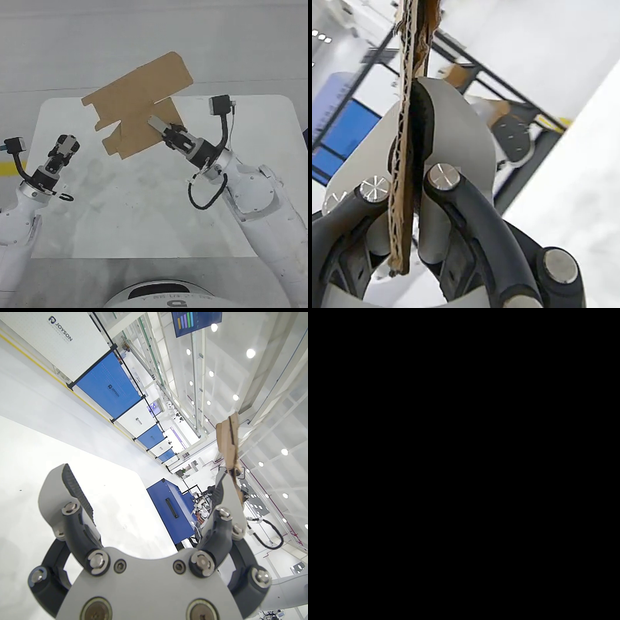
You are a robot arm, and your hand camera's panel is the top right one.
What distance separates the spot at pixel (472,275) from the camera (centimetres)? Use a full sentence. The range from the camera to the spot at pixel (472,275) is 8.0 centimetres.
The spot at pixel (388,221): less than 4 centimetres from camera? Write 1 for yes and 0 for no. 0
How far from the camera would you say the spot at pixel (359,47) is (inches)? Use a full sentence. The camera is separated from the spot at pixel (359,47) by 201.3 inches.
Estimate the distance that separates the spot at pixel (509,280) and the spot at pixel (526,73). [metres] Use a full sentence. The estimated distance from the spot at pixel (526,73) to the spot at pixel (509,280) is 2.722 metres.
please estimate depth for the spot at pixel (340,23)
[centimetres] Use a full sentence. The range from the camera to the spot at pixel (340,23) is 516.5 centimetres.
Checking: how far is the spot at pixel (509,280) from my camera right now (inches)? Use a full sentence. Looking through the camera, the spot at pixel (509,280) is about 2.8 inches away.
